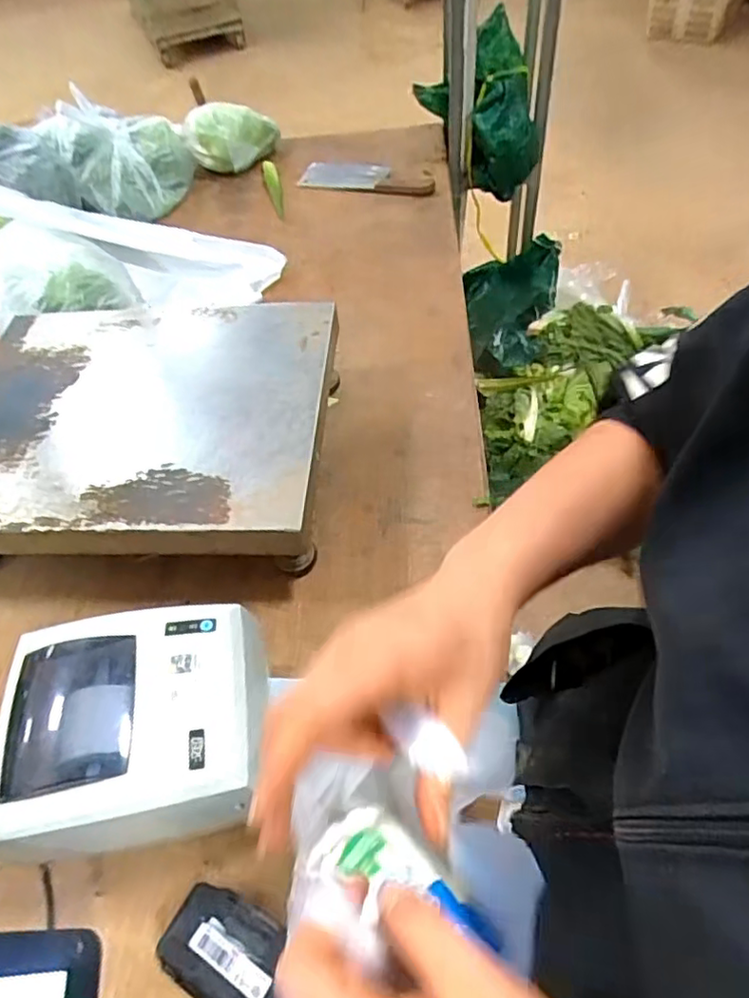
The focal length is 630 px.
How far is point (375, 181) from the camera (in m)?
1.302
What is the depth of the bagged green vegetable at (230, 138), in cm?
134.1
